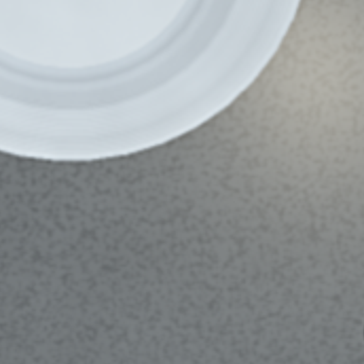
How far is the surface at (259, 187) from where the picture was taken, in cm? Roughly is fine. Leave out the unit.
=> 39
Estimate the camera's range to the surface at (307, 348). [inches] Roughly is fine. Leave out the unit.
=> 18
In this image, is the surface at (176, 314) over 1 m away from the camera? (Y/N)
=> N
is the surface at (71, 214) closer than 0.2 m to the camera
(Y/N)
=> N
